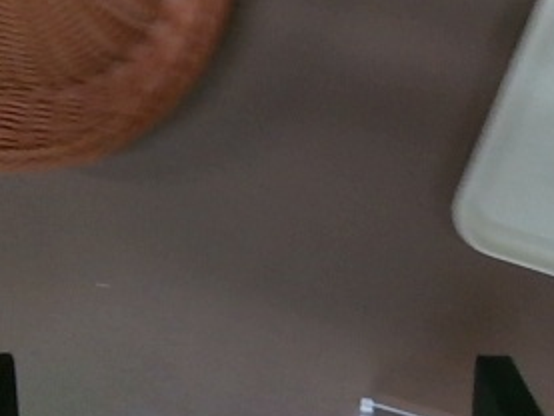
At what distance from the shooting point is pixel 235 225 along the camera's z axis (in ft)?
1.723

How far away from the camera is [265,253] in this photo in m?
0.533

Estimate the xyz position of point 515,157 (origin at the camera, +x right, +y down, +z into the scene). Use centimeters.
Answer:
(14.5, -3.1, 46.6)

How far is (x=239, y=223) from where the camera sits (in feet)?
1.720

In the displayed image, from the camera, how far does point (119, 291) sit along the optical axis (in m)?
0.568

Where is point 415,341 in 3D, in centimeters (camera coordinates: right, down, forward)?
(9.6, 9.1, 54.7)

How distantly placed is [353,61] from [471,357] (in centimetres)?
22.8

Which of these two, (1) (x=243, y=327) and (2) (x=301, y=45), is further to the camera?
(1) (x=243, y=327)

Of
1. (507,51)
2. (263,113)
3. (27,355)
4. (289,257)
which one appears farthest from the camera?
(27,355)

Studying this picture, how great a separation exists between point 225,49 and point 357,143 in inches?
3.94

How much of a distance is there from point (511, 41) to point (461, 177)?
0.301 feet

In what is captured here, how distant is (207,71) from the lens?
0.474 meters

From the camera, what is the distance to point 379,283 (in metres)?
0.529

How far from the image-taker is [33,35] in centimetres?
46.8

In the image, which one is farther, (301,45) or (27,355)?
(27,355)

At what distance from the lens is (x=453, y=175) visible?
0.482 m

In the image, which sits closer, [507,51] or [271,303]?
[507,51]

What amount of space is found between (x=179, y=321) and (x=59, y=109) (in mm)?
182

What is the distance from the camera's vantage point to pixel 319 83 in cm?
46.6

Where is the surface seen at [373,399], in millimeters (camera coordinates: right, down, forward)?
(70, 137, 577)

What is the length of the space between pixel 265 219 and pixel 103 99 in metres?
0.133

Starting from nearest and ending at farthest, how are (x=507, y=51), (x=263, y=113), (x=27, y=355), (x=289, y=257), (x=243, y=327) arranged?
(x=507, y=51), (x=263, y=113), (x=289, y=257), (x=243, y=327), (x=27, y=355)

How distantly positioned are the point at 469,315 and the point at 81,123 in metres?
0.282
